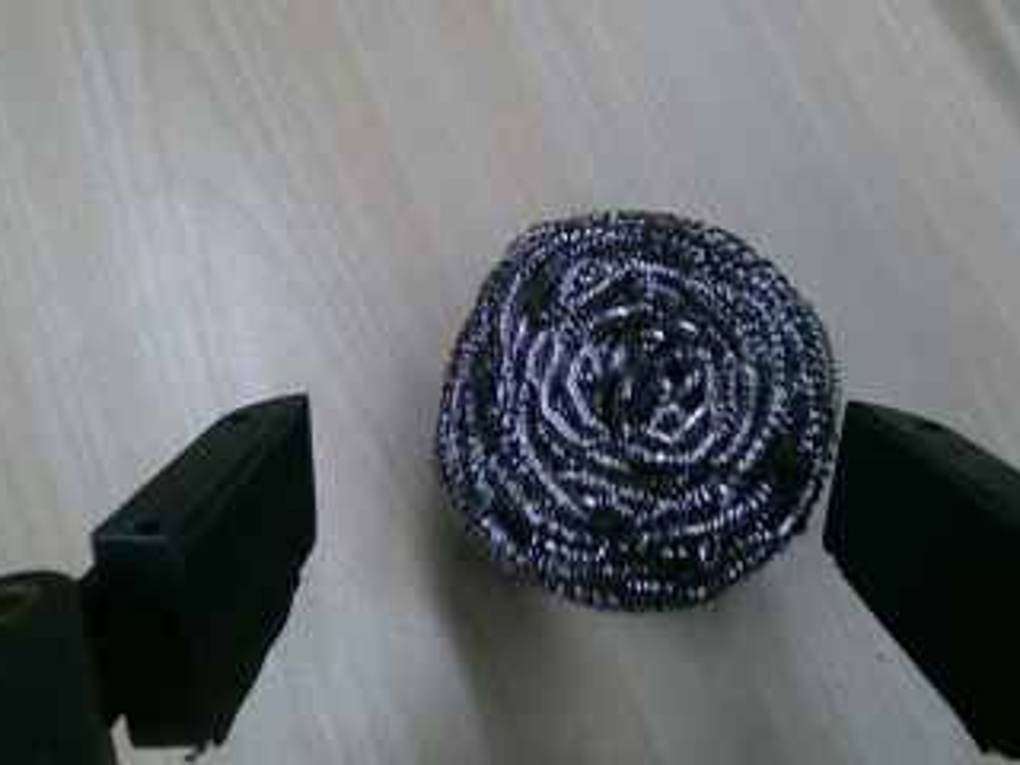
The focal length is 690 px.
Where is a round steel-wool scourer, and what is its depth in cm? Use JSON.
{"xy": [632, 454], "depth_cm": 9.1}
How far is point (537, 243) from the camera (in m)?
0.10
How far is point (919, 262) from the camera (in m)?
0.13
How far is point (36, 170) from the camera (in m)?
0.14
